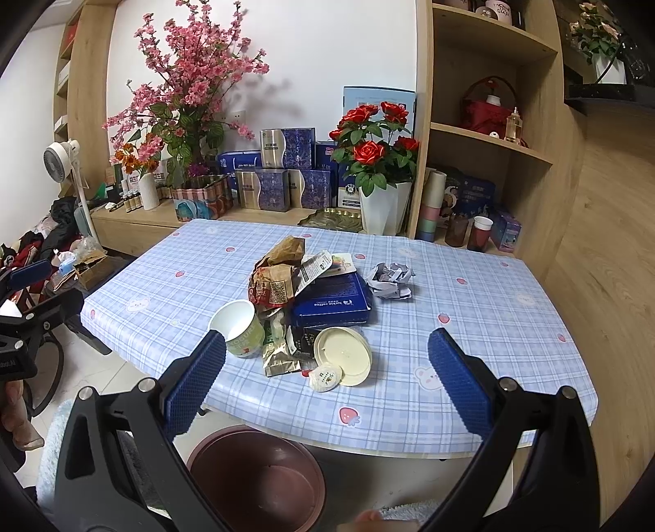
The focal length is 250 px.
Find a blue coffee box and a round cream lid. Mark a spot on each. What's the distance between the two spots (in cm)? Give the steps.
Blue coffee box: at (339, 300), depth ≈ 43.4 cm
Round cream lid: at (339, 346), depth ≈ 34.8 cm
Gap in the image plane ≈ 5.5 cm
Depth gap = 43.4 - 34.8 = 8.6 cm
Total distance = √(gap in the image plane² + depth gap²) = √(5.5² + 8.6²) = 10.2 cm
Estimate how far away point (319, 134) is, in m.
0.98
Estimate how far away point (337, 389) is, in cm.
33.1
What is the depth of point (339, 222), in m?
0.89
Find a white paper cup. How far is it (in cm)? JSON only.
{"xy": [235, 320], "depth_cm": 39.9}
